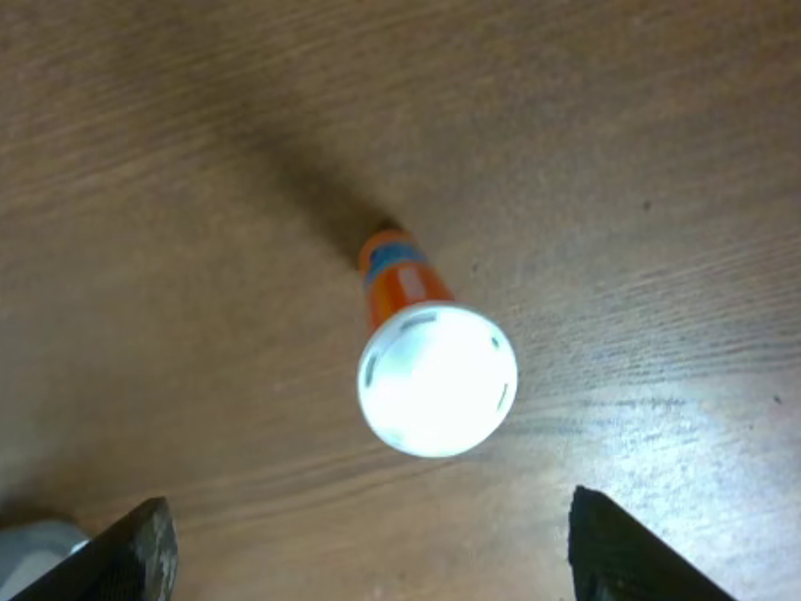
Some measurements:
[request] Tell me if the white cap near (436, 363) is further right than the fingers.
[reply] Yep
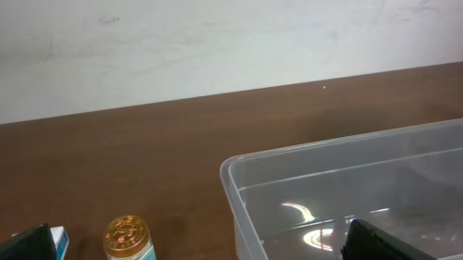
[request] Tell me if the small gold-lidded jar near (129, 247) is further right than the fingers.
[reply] Nope
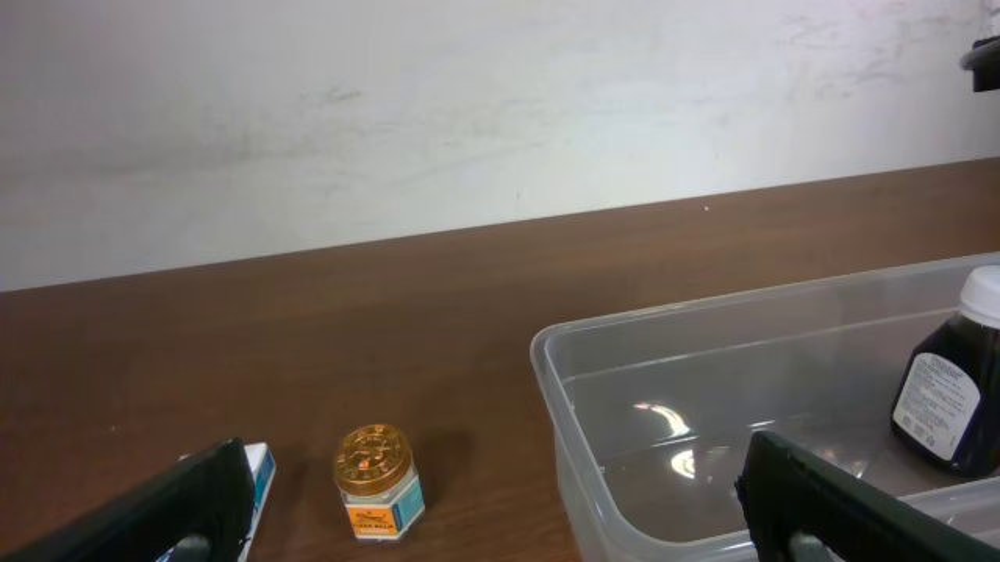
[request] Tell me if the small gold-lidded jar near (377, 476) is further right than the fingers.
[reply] Nope
